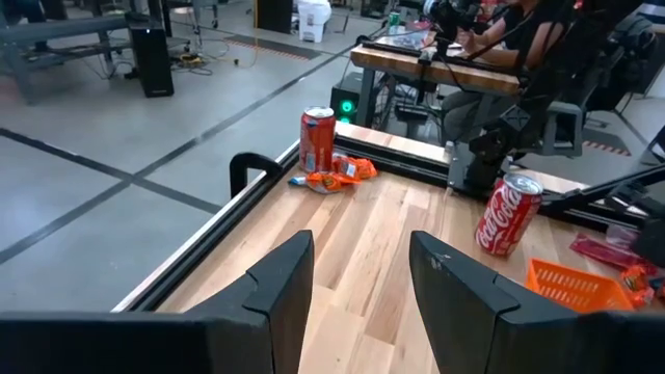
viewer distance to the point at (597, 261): 55 centimetres
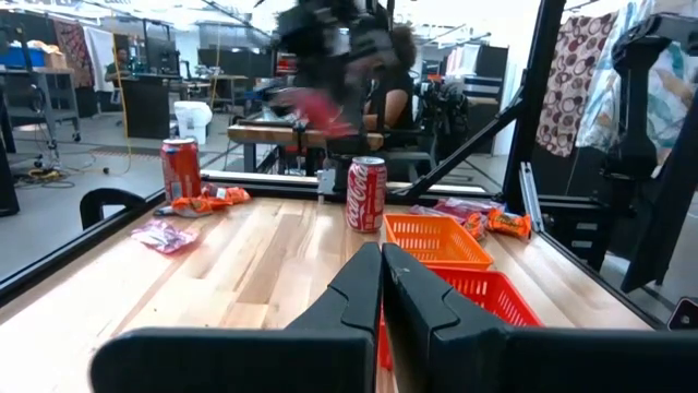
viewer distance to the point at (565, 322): 41 centimetres
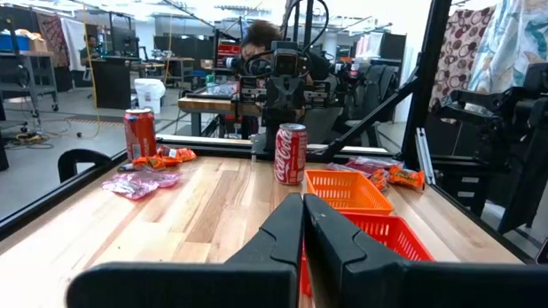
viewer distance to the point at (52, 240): 39 centimetres
